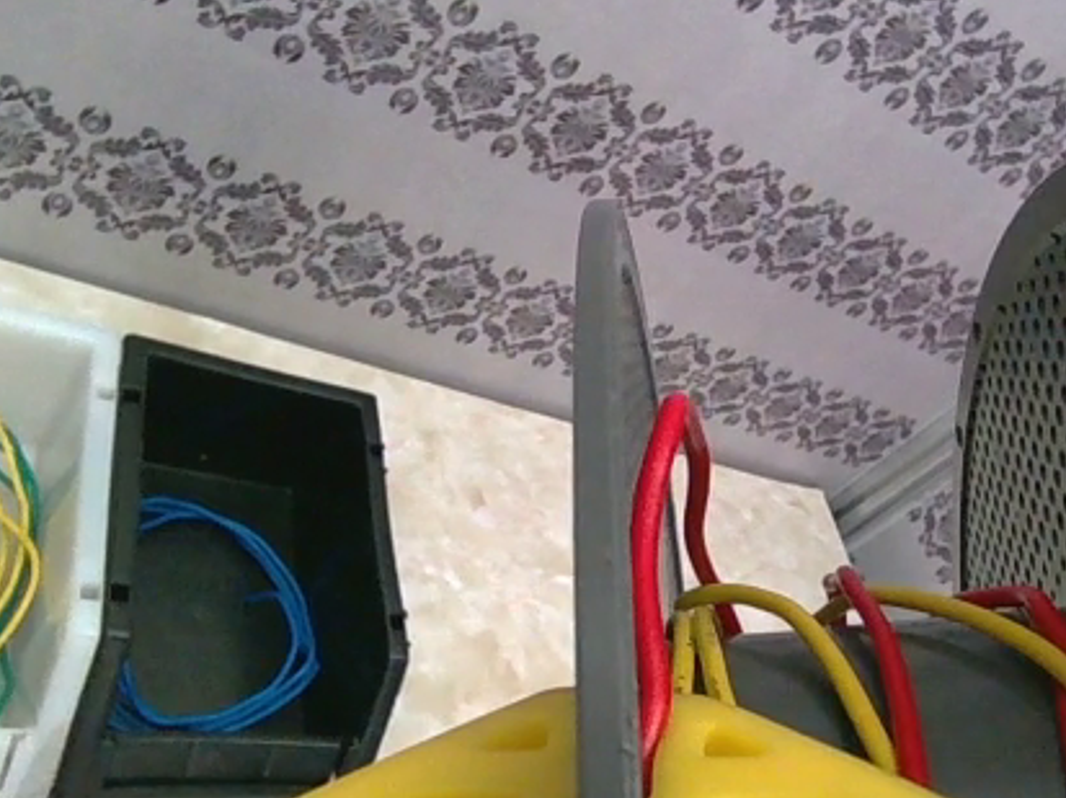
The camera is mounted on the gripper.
Looking at this picture, how long is the black bin at pixel (280,453)?
about 0.179 m
Set the gripper width for the black bin at pixel (280,453): how wide is it?
about 0.120 m
I need to know which of the black bin at pixel (280,453) and the white bin at pixel (40,370) is farther from the camera.
the black bin
